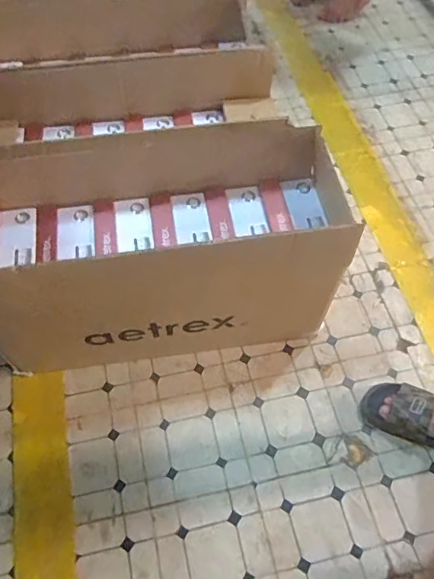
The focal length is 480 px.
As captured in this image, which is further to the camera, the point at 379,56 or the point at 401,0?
the point at 401,0

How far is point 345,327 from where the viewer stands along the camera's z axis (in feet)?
3.60

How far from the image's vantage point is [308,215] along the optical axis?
906 millimetres

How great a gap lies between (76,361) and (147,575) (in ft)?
1.41

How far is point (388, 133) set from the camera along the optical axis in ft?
4.68

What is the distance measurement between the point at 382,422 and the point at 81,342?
2.051 feet

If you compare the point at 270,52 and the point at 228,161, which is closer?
the point at 228,161

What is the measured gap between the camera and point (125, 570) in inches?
33.67

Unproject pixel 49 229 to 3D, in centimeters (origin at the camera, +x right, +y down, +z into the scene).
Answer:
(-31.4, -11.3, 88.7)

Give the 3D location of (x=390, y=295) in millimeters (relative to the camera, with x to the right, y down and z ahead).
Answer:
(407, 14, 1140)

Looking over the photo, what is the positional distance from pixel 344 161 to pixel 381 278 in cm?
38.1

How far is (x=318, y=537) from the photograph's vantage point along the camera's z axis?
883 millimetres

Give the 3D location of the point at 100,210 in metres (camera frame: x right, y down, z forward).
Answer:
(-0.224, -0.152, 0.911)

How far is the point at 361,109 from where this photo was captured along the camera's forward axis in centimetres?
147.8

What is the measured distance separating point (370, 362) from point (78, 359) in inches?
24.70

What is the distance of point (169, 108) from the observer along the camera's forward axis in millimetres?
1065

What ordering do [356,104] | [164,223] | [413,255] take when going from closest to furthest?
[164,223] < [413,255] < [356,104]

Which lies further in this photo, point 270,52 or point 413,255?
point 270,52

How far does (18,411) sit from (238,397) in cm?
46.0

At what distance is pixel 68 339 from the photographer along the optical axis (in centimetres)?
91.5

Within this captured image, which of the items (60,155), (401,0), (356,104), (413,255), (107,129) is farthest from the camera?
(401,0)

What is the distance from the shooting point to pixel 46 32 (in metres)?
1.10

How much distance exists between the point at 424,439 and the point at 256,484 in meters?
0.34
